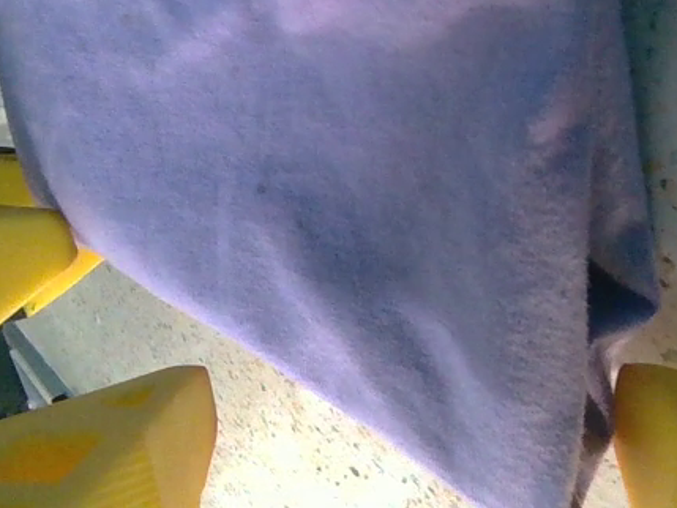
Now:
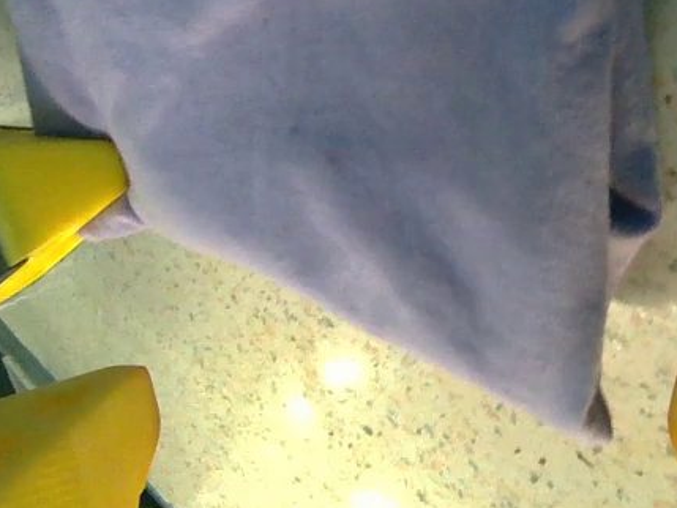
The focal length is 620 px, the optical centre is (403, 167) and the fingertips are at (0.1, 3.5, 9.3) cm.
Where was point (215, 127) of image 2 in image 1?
[177, 176]
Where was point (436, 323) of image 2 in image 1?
[404, 412]
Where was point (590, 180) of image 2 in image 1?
[565, 290]
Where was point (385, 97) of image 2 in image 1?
[356, 163]
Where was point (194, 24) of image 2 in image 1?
[161, 66]
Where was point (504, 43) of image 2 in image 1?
[474, 128]
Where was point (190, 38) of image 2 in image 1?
[155, 80]
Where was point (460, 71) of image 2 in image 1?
[430, 149]
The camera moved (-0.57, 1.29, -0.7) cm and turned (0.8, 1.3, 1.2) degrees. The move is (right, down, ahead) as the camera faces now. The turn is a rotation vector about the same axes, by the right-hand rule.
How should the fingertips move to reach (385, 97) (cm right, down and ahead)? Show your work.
Match in image 1: (356, 163)
Lens distortion: small
Corrected for the turn = (356, 163) rotated by (-0.8, -1.3, -1.2) degrees = (342, 173)
Disparity in y = 173 - 97 = 76 px
Pixels from centre = 173 - 167 = 6 px
Depth = (focal length * move down - pixels from centre * move ahead) / disparity = (620 * 1.29 - 6 * (-0.7)) / 76 = (799.8 - (-4.2)) / 76 = 804 / 76 = 10.6 cm
Right of the camera = (x - centre x) * depth / focal length = (385 - 403) * 10.6 / 620 = -0.3 cm
Down from the camera = (y - centre y) * depth / focal length = (97 - 167) * 10.6 / 620 = -1.2 cm
From the fingertips = (right, down, depth) - fingertips = (-0.3, -1.2, 10.6) - (0.1, 3.5, 9.3) = (-0.4, -4.7, 1.3) cm
If I closed now, would that point be between the fingertips? no
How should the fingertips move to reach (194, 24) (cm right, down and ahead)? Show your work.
Match in image 1: (161, 66)
Lens distortion: small
Corrected for the turn = (161, 66) rotated by (-0.8, -1.3, -1.2) degrees = (143, 79)
Disparity in y = 79 - 24 = 55 px
Pixels from centre = 79 - 167 = -88 px
Depth = (focal length * move down - pixels from centre * move ahead) / disparity = (620 * 1.29 - (-88) * (-0.7)) / 55 = (799.8 - 61.6) / 55 = 738.2 / 55 = 13.4 cm
Right of the camera = (x - centre x) * depth / focal length = (194 - 403) * 13.4 / 620 = -4.5 cm
Down from the camera = (y - centre y) * depth / focal length = (24 - 167) * 13.4 / 620 = -3.1 cm
From the fingertips = (right, down, depth) - fingertips = (-4.5, -3.1, 13.4) - (0.1, 3.5, 9.3) = (-4.6, -6.6, 4.1) cm
If I closed now, would that point be between the fingertips? no
